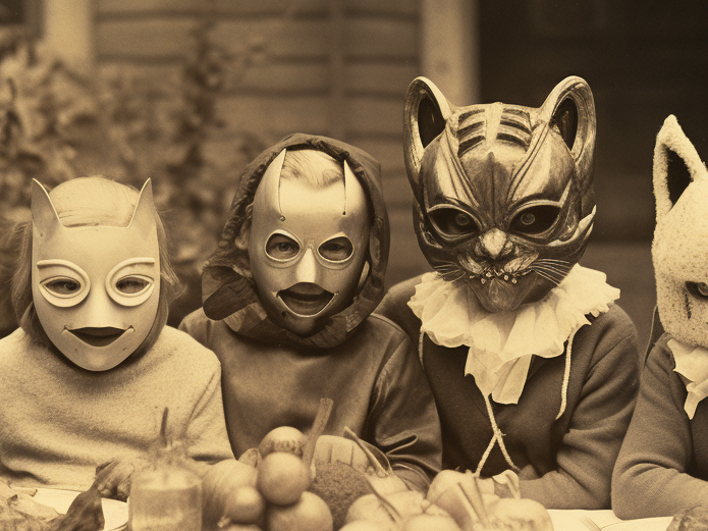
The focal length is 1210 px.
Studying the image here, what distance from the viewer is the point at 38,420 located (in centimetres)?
247

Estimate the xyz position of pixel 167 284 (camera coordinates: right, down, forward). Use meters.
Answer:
(-0.39, 0.04, 2.52)

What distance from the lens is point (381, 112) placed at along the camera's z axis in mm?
4264

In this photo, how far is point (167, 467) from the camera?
2.09 metres

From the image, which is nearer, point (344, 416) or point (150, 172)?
point (344, 416)

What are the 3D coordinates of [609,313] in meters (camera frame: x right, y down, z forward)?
(0.54, 0.10, 2.59)

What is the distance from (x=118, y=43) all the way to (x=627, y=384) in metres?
2.35

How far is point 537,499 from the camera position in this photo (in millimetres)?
2490

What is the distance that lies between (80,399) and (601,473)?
109cm

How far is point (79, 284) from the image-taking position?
2348 millimetres

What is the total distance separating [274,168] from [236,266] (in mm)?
239

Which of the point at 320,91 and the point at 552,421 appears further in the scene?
the point at 320,91

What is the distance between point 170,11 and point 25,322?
196 cm

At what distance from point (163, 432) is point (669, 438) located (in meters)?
1.00

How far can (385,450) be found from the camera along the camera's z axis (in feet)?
8.23

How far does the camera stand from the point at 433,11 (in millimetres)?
4269

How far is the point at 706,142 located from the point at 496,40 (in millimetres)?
809

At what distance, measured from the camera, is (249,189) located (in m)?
2.48

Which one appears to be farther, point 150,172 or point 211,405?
point 150,172

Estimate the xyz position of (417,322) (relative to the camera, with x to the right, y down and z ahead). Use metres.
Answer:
(0.14, 0.13, 2.67)

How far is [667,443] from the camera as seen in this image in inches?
94.3
